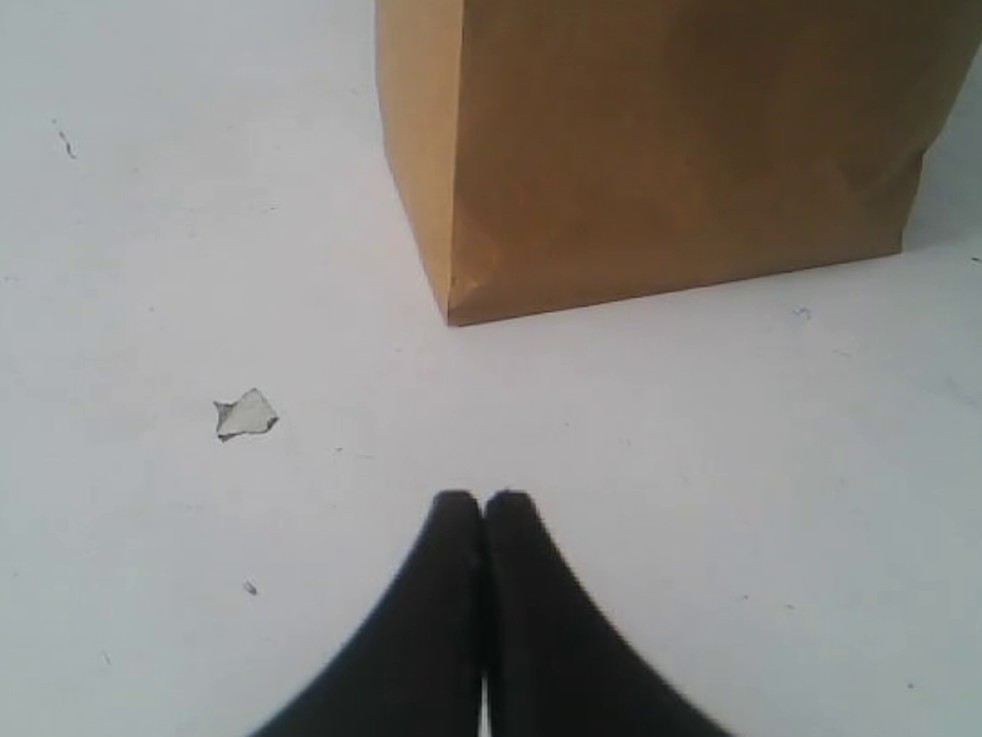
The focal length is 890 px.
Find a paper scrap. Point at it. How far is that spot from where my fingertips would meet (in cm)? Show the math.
Where the fingertips would meet: pixel (482, 556), depth ≈ 12.0 cm
Paper scrap: pixel (242, 416), depth ≈ 30.6 cm
Ahead = object depth − fingertip depth = 30.6 − 12.0 = 18.6 cm
Right of the fingertips ≈ -8.0 cm
Down from the fingertips ≈ 0.1 cm
Total distance = √(ahead² + right² + down²) = √(18.6² + (-8.0)² + 0.1²) = 20.2 cm
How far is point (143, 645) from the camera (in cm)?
24.2
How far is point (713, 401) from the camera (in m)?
0.317
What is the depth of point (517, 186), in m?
0.307
